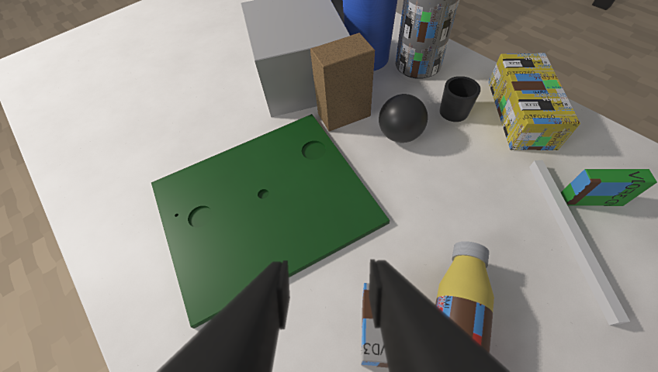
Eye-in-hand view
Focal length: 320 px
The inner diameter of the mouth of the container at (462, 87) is 3.4 cm.
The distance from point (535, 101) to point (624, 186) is 11.9 cm.
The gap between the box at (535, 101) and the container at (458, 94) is 3.4 cm.
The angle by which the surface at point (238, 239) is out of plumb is 90°.
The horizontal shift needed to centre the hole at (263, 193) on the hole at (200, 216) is 7.1 cm.
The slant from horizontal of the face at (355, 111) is 90°.
